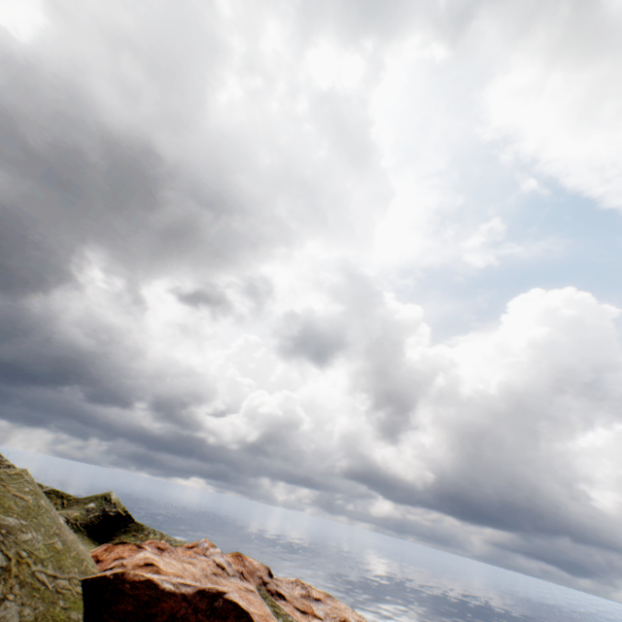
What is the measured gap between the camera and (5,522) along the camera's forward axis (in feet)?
62.6

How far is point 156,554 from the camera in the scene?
87.9ft

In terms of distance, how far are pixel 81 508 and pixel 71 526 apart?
449cm

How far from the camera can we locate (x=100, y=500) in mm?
38906

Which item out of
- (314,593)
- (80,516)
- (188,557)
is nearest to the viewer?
(188,557)

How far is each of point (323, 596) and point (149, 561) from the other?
2994cm

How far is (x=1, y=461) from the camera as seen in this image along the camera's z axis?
42.8 meters

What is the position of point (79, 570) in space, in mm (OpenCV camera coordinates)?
(-15756, 17606, 21141)

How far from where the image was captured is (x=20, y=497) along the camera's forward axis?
21719 millimetres

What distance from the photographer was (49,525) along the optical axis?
21594 millimetres

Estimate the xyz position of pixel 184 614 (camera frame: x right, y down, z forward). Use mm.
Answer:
(-8456, 20248, 20734)

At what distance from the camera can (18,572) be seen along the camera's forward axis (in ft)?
57.3

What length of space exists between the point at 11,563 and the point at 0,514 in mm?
3478

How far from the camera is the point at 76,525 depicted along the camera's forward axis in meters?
33.8

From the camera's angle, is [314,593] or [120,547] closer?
[120,547]

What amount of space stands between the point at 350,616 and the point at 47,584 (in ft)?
123

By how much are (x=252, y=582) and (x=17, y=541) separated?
2507 cm

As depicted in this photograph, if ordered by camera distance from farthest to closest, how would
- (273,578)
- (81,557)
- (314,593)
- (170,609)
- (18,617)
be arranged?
1. (314,593)
2. (273,578)
3. (81,557)
4. (170,609)
5. (18,617)

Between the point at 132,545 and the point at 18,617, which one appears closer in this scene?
the point at 18,617

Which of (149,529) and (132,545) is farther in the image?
(149,529)

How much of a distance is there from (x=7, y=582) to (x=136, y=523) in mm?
25614

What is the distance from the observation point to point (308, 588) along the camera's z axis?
40844 millimetres

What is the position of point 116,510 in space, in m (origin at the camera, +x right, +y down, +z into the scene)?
(-24.32, 24.92, 38.81)
